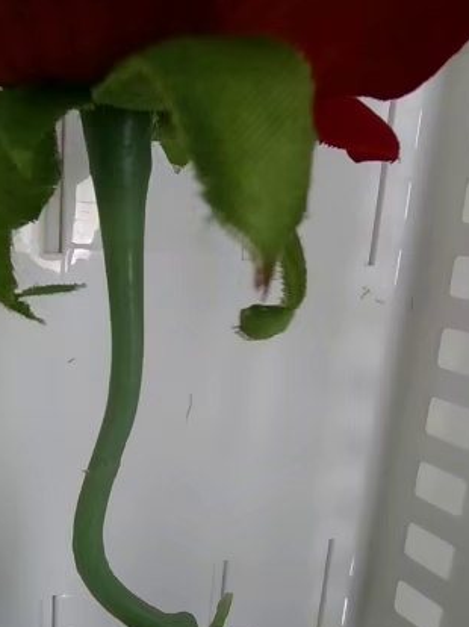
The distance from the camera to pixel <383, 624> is 0.237 m.
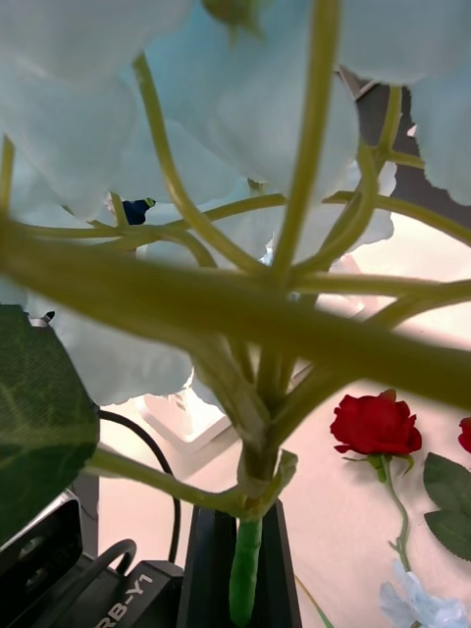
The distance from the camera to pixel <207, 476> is 0.554 m.
